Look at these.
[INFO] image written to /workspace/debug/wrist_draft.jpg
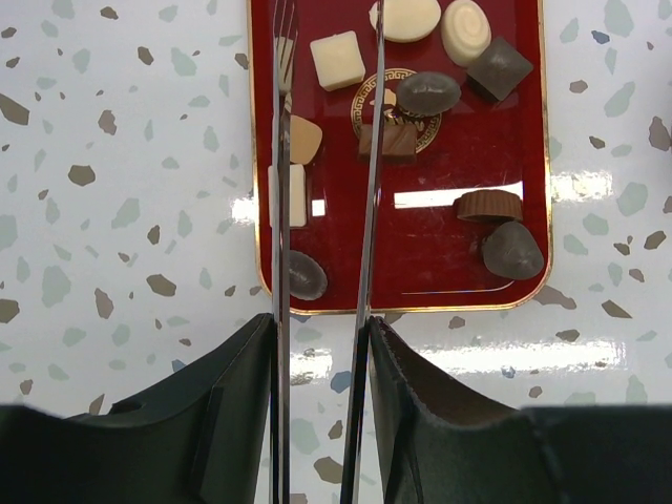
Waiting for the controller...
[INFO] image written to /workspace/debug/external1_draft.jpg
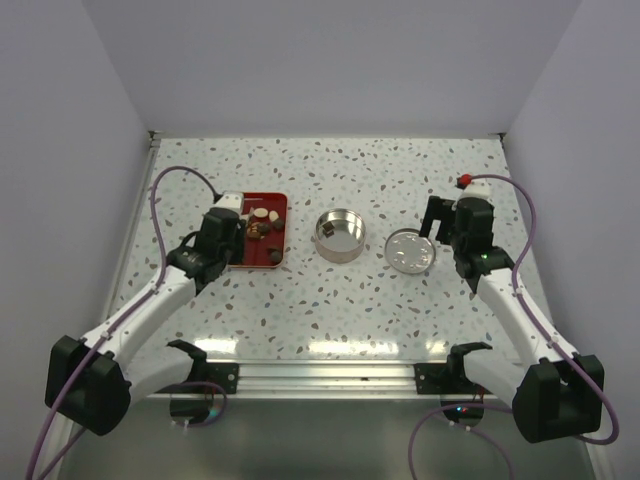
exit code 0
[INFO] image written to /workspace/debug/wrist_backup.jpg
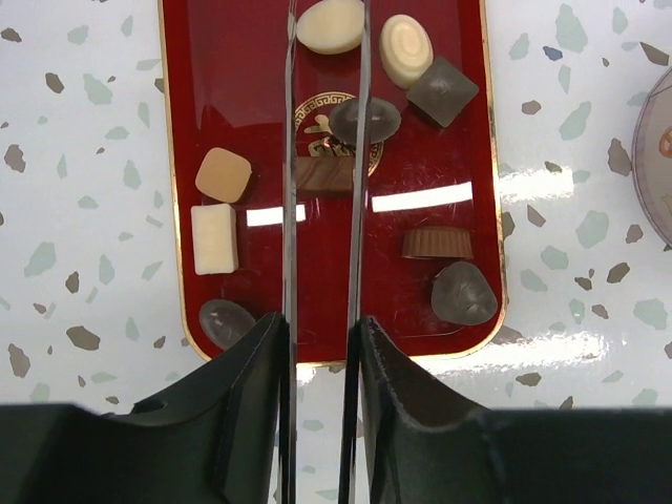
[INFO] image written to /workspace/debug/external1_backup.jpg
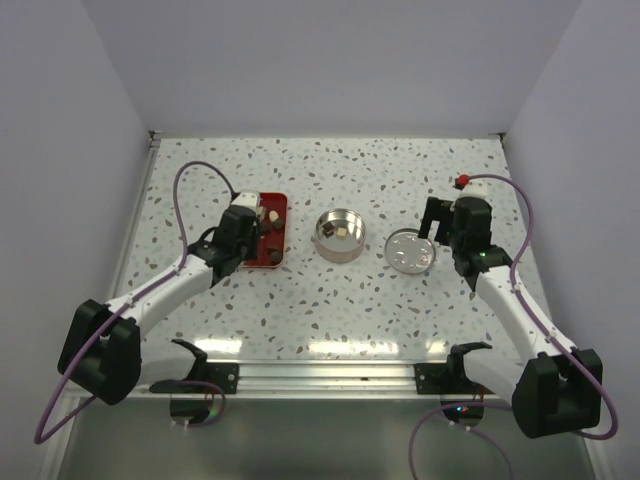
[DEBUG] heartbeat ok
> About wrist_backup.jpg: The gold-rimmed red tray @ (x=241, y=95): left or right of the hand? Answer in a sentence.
To grasp the gold-rimmed red tray @ (x=241, y=95), the jaws have to slide left.
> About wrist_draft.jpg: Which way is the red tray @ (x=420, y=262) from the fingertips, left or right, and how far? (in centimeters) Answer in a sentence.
Centering the tool tip on the red tray @ (x=420, y=262) calls for a sideways translation of 5.6 cm to the right.
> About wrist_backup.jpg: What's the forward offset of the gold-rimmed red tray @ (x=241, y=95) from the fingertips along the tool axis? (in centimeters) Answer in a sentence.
Ignoring sideways offset, the gold-rimmed red tray @ (x=241, y=95) is ahead of the fingertips along the approach axis by 14.0 cm.
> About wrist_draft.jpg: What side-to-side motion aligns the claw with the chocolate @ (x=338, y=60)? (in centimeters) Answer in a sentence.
With respect to the gripper tips, the lateral displacement of the chocolate @ (x=338, y=60) is 0.7 cm to the right.
